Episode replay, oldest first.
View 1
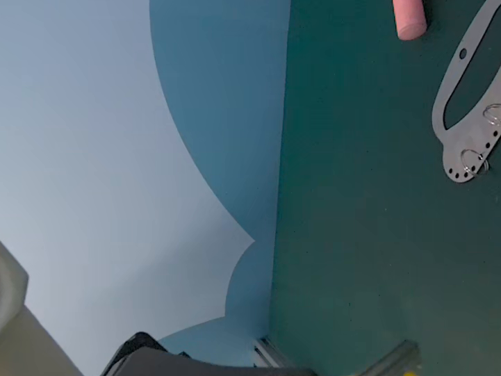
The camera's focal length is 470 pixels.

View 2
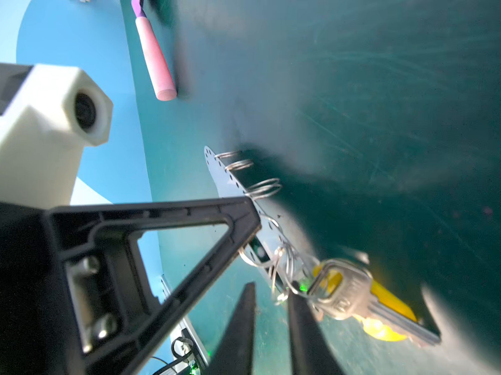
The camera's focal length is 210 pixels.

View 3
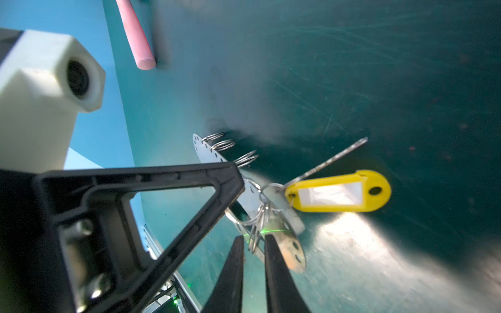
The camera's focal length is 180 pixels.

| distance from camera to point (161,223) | 413 millimetres. |
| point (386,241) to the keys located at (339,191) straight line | 33 millimetres. |
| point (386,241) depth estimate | 88 millimetres. |
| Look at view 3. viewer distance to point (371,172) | 85 millimetres. |
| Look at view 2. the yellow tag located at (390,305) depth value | 87 millimetres. |
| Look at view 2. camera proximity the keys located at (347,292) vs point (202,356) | The keys located at (347,292). |
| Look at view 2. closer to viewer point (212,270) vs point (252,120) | Point (212,270). |
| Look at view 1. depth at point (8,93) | 648 millimetres. |
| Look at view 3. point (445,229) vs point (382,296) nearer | Point (445,229). |
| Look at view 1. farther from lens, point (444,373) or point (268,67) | Point (268,67). |
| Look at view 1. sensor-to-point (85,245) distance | 692 millimetres. |
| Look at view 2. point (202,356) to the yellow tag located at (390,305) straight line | 419 millimetres. |
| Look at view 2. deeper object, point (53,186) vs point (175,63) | Point (175,63). |
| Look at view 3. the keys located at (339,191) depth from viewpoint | 89 millimetres. |
